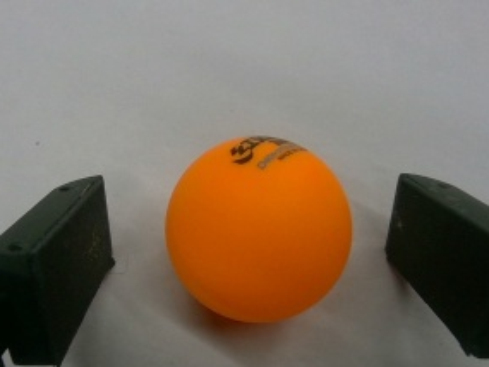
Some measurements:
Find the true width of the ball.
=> Somewhere near 1.6 inches.
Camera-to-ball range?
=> Depth: 2.9 inches.
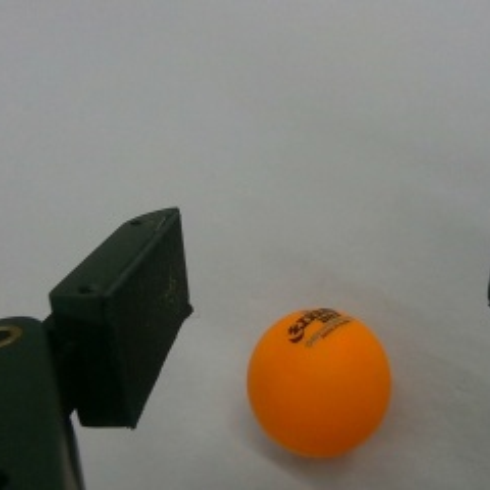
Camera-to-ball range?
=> Depth: 4.5 inches.
